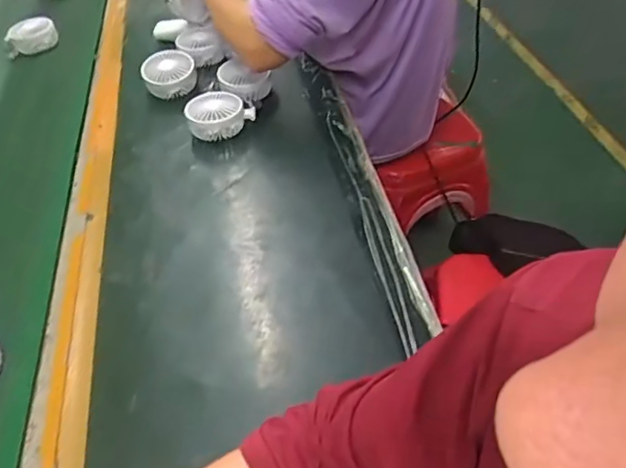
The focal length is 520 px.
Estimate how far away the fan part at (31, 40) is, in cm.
107.0
